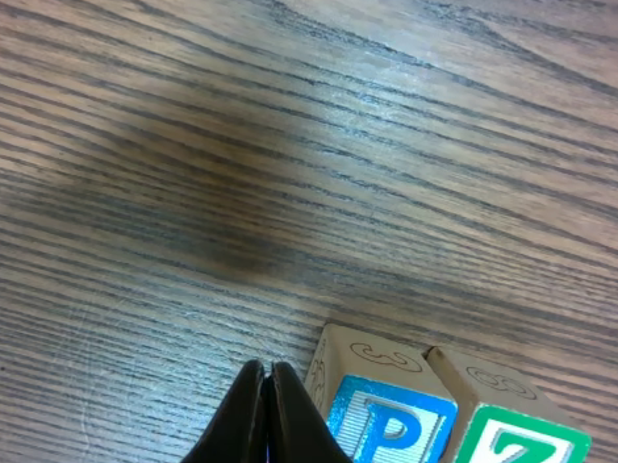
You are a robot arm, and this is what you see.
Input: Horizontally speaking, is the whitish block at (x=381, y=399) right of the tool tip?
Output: yes
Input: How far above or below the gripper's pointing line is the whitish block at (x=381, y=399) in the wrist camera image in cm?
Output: down: 0.7 cm
